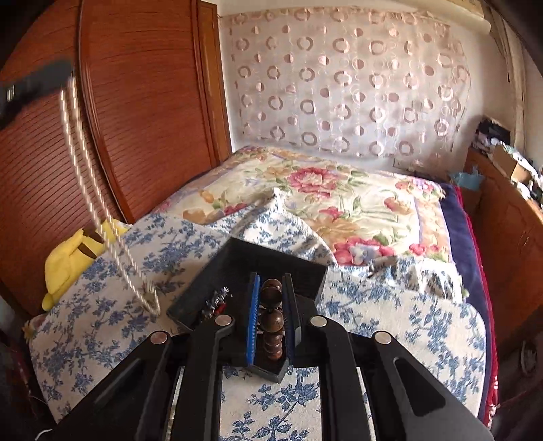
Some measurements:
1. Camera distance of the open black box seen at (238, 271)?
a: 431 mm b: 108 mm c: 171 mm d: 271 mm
d: 271 mm
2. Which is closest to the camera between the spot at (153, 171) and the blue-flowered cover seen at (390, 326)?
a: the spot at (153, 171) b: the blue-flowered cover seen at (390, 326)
b: the blue-flowered cover seen at (390, 326)
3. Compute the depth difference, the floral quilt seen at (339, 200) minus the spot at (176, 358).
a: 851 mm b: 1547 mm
a: 851 mm
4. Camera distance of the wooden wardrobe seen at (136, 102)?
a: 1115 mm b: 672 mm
b: 672 mm
